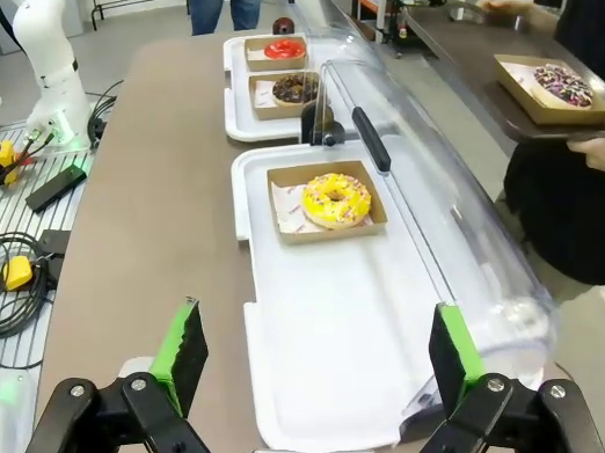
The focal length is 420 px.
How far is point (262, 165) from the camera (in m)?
0.64
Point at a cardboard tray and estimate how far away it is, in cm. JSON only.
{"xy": [259, 65], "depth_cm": 89.7}
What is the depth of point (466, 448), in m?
0.07
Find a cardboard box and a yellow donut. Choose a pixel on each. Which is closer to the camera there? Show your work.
Cardboard box: at (288, 175), depth ≈ 61.4 cm
Yellow donut: at (336, 203), depth ≈ 54.8 cm
Comparison: 54.8 < 61.4
Closer: yellow donut
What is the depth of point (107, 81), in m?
2.76
